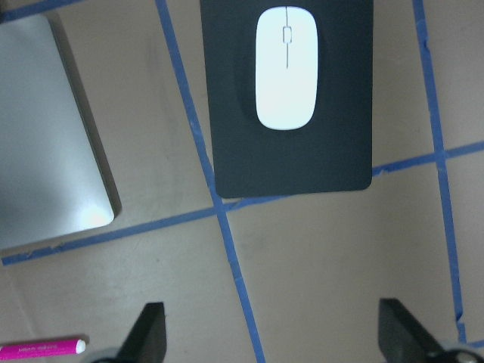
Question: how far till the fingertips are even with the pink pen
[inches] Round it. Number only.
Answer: 9

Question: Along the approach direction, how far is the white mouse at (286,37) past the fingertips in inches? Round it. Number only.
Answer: 7

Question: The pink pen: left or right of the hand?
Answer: left

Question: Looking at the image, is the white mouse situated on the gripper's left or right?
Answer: right

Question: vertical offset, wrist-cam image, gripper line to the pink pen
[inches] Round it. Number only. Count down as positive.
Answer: 6

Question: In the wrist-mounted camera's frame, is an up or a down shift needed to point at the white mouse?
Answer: up

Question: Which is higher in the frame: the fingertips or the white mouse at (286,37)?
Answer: the white mouse at (286,37)

